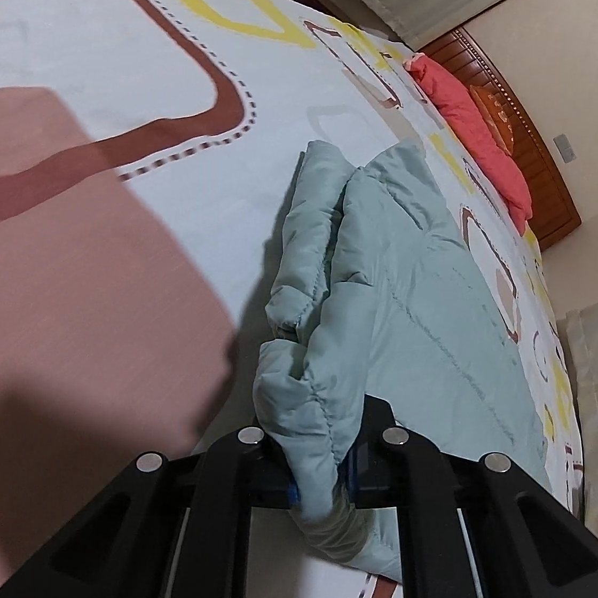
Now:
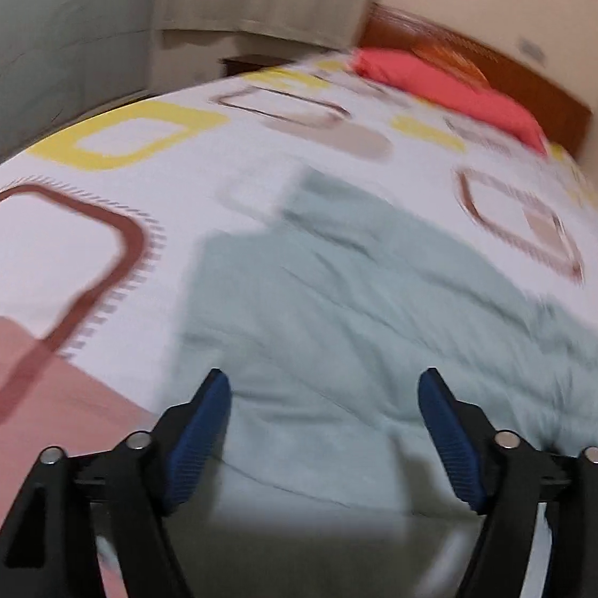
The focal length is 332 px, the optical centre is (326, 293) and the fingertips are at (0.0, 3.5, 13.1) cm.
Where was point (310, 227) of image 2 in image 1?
[386, 184]
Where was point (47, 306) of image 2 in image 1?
[115, 112]
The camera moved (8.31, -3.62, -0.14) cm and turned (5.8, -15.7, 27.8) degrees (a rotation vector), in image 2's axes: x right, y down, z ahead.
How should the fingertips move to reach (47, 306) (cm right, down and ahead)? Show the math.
Same point in image 1: (115, 112)
Lens distortion: too large to triangulate
Depth ~ 15.7 cm
Right of the camera ~ -18.0 cm
Down from the camera ~ 0.8 cm
From the fingertips = (right, down, depth) - fingertips = (-18.0, 0.8, 15.7) - (0.0, 3.5, 13.1) = (-18.0, -2.7, 2.6) cm
Would closing now pinch that exact spot? no
